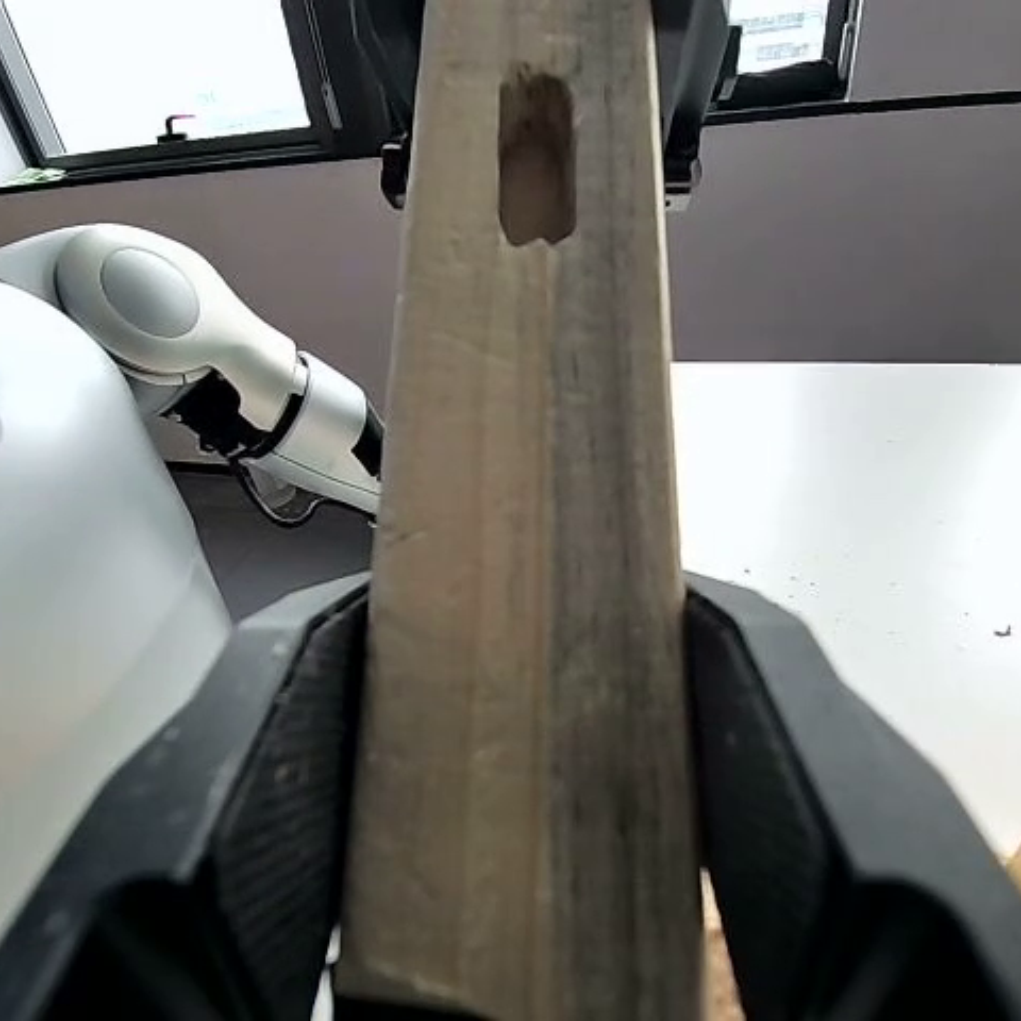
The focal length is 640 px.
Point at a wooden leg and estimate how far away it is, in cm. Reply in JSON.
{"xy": [524, 871], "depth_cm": 7.6}
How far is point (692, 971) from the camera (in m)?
0.074
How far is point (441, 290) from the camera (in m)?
0.101
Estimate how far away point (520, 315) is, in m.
0.099
